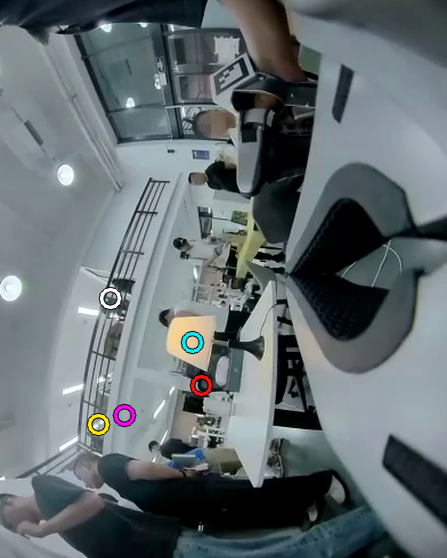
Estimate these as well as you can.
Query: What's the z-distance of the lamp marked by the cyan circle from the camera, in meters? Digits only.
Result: 0.6
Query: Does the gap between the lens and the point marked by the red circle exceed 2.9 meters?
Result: no
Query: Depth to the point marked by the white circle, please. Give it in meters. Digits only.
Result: 3.6
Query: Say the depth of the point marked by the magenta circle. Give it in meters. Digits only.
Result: 2.7
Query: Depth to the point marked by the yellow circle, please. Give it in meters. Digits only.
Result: 2.7
